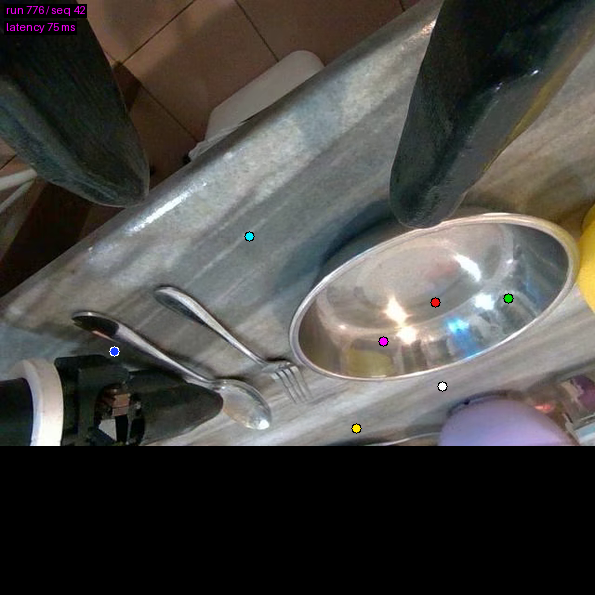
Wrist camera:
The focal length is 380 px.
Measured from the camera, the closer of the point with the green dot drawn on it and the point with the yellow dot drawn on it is the point with the green dot drawn on it.
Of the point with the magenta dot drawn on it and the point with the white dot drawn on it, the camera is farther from the point with the white dot drawn on it.
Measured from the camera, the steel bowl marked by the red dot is 9.6 in away.
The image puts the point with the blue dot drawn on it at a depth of 9.5 in.
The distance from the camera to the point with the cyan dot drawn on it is 7.4 in.
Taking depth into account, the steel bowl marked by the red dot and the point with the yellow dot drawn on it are 10.4 in apart.
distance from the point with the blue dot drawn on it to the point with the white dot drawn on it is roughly 12.0 in
